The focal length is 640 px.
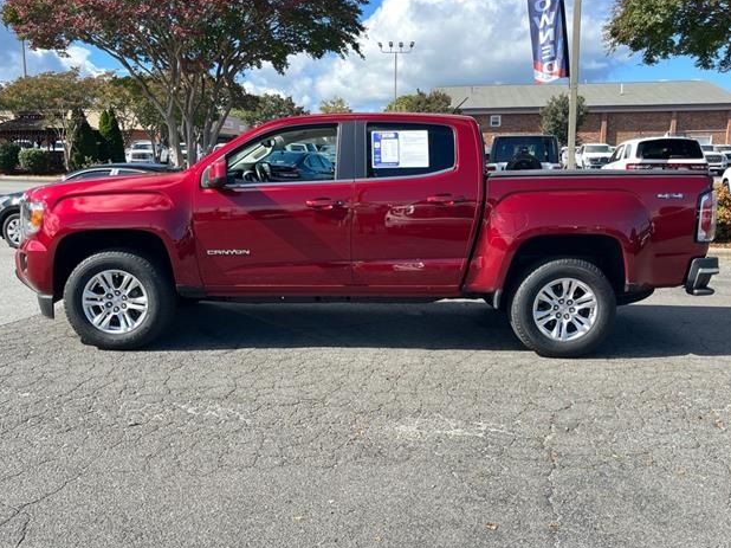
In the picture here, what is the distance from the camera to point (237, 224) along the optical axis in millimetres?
5180

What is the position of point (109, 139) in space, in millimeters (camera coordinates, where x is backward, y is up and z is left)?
(-34142, 7181, 13641)

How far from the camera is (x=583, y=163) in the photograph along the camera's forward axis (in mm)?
34213

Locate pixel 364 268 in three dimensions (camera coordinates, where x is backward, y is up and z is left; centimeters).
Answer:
(-523, 5, 0)

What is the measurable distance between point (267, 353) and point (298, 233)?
3.48ft

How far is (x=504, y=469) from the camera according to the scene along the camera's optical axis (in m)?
3.45

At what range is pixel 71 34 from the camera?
17.8m

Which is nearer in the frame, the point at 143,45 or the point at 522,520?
the point at 522,520

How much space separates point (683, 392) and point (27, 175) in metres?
36.9

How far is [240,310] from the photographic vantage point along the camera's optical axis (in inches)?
272

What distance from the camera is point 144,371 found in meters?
4.97

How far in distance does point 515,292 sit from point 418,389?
1269mm

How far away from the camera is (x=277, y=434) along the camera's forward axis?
3860mm

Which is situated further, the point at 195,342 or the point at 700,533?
the point at 195,342

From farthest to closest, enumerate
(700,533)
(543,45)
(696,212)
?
(543,45)
(696,212)
(700,533)

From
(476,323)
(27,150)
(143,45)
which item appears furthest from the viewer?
(27,150)

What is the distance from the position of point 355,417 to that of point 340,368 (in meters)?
0.94

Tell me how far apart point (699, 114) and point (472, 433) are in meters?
53.1

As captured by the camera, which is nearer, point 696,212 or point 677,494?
point 677,494

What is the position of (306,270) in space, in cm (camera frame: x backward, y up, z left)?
(-526, 3, 48)

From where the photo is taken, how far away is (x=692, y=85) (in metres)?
52.9

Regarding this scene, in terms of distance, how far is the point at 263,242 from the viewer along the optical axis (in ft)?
17.1

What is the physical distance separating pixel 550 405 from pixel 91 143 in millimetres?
33473
